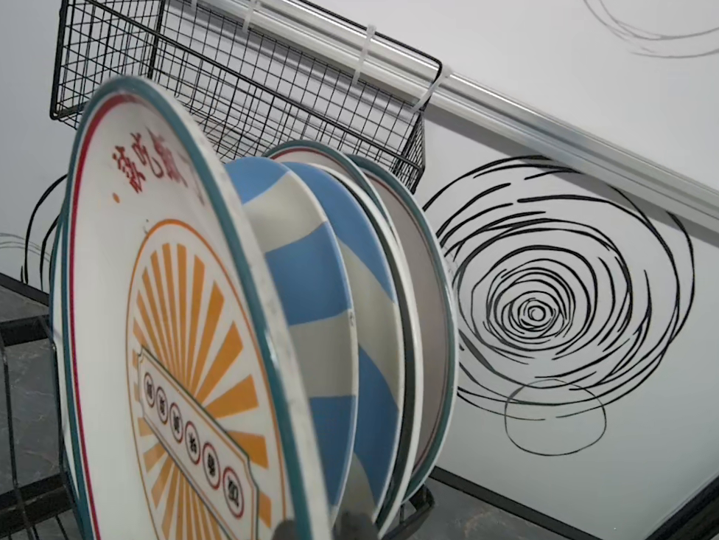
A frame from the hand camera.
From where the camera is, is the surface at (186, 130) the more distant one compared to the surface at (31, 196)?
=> nope
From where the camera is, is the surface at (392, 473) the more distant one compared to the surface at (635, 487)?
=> nope
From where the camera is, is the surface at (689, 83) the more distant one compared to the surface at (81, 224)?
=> yep
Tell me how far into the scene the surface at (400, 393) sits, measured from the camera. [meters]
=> 0.191 m from the camera.
